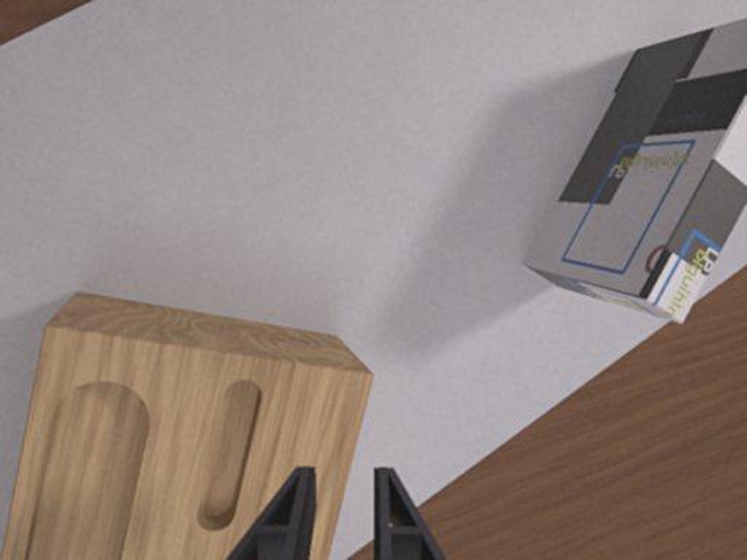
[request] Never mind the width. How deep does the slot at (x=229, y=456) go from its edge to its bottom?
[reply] 0.01 m
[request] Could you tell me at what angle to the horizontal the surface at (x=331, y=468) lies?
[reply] 0 deg
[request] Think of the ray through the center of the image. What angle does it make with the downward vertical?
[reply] 20 deg
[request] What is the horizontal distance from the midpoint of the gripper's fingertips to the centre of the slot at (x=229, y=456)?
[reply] 0.03 m
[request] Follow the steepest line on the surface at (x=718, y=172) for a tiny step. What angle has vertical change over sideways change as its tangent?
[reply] 1 deg
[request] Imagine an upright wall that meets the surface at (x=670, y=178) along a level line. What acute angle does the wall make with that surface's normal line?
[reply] 90 deg
